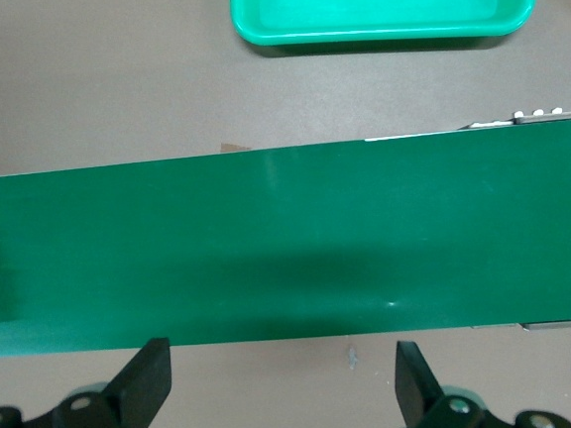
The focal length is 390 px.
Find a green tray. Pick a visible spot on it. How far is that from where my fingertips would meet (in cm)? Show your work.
Where the fingertips would meet: pixel (286, 351), depth ≈ 16.4 cm
Green tray: pixel (379, 13), depth ≈ 34.2 cm
Ahead = object depth − fingertip depth = 34.2 − 16.4 = 17.8 cm
Right of the fingertips ≈ 7.1 cm
Down from the fingertips ≈ -23.8 cm
Total distance = √(ahead² + right² + down²) = √(17.8² + 7.1² + (-23.8)²) = 30.6 cm
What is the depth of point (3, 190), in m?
0.30
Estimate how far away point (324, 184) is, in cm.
28.8
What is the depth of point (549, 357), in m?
0.36
